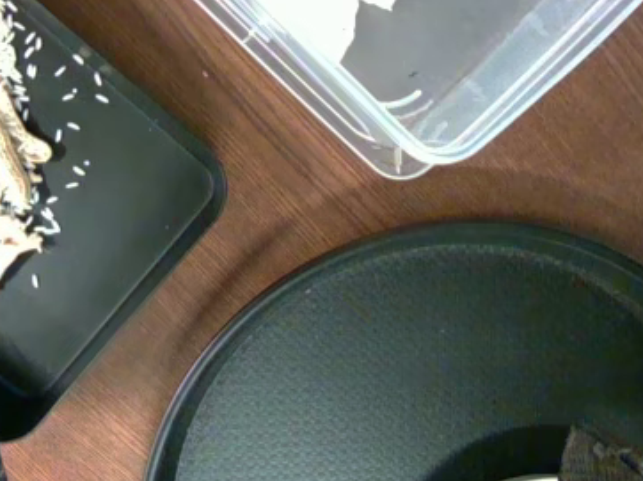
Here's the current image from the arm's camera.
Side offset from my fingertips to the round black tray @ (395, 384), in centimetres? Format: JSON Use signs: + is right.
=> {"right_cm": 6.2}
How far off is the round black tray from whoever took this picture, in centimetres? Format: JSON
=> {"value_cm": 33.2}
